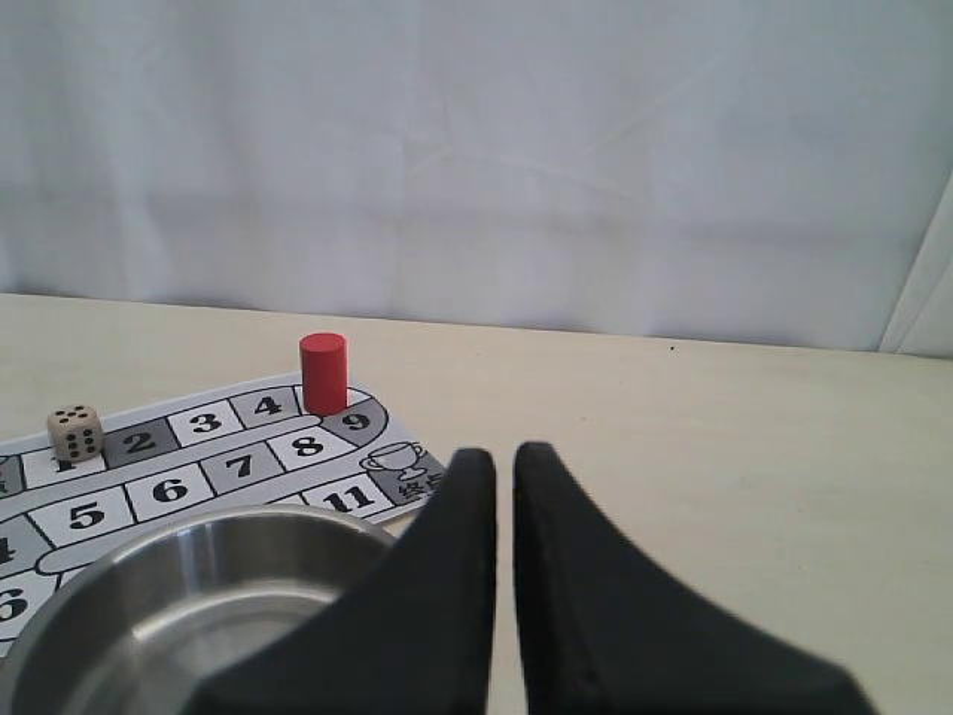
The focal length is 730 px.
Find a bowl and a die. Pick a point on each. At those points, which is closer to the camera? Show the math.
Bowl: pixel (225, 517), depth ≈ 38.5 cm
Die: pixel (75, 432), depth ≈ 48.4 cm
Compare the depths: 38.5 < 48.4
Answer: bowl
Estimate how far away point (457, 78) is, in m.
0.630
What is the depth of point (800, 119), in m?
0.628
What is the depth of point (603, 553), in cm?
8.1
